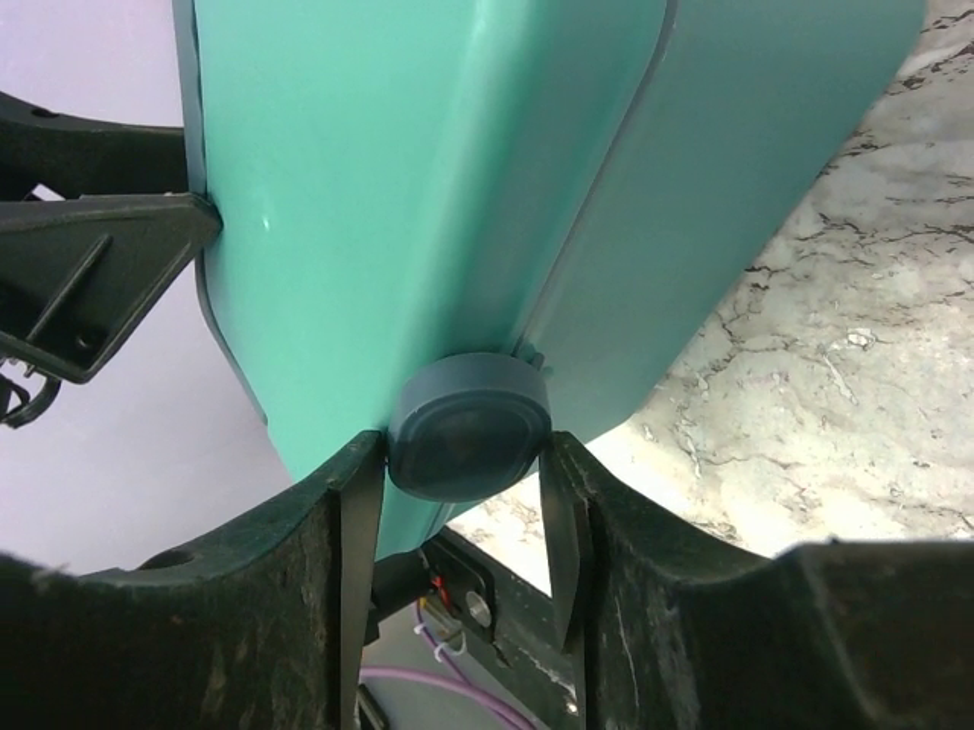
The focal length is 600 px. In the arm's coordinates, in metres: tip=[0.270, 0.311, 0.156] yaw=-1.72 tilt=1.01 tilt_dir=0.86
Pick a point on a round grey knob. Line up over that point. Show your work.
Round grey knob: pixel (467, 411)
Where the gripper would land: (462, 441)
Gap right in the picture ~ 0.011 m
Gap up in the picture ~ 0.015 m
Picture right, in the arm's axes = (cos(yaw), sin(yaw)) = (cos(-1.72), sin(-1.72)) = (-0.149, -0.989)
Picture up, in the arm's axes = (-sin(yaw), cos(yaw)) = (0.989, -0.149)
Move = gap right * picture right + gap up * picture up = 0.011 * (-0.149, -0.989) + 0.015 * (0.989, -0.149) = (0.013, -0.013) m
Target = tip + move = (0.270, 0.311) + (0.013, -0.013) = (0.283, 0.298) m
Distance to move = sqrt(0.013**2 + (-0.013)**2) = 0.018 m
Lined up to begin with (within 0.02 m)? 0.018 < 0.02, so yes
